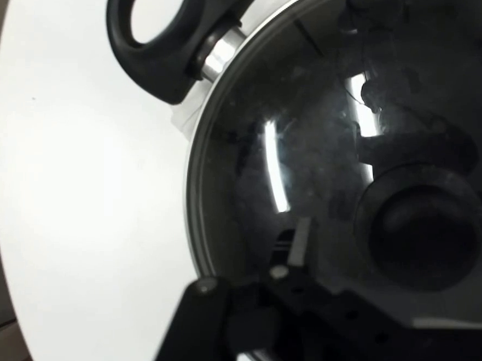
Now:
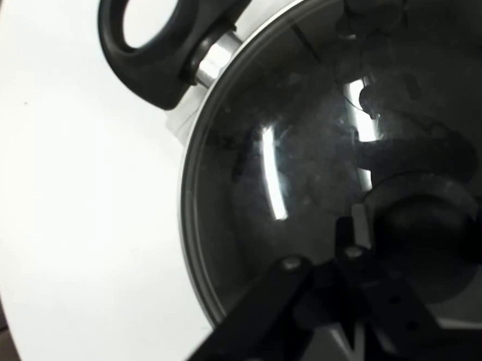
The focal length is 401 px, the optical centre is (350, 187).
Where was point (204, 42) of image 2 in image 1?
[210, 38]
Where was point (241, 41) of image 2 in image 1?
[245, 35]
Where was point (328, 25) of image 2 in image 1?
[331, 21]
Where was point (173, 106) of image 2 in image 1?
[178, 101]
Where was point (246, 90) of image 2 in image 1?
[251, 85]
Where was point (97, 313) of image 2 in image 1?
[103, 305]
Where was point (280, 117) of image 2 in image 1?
[284, 110]
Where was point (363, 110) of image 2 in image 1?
[365, 103]
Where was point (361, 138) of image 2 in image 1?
[362, 132]
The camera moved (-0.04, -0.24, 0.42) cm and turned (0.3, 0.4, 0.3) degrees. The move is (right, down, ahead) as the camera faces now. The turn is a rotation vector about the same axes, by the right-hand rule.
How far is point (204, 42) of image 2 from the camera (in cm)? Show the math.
In image 1: (210, 38)
Lens distortion: small
With the camera's turn undone = (210, 38) rotated by (-0.3, -0.4, -0.3) degrees = (206, 41)
Shift in x = 206 - 204 = 2 px, too small to triangulate
Depth: about 20.4 cm
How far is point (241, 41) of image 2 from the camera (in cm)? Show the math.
In image 1: (245, 35)
Lens distortion: small
With the camera's turn undone = (245, 35) rotated by (-0.3, -0.4, -0.3) degrees = (241, 38)
Shift in y = 38 - 41 = -3 px, too small to triangulate
Depth: about 21.0 cm
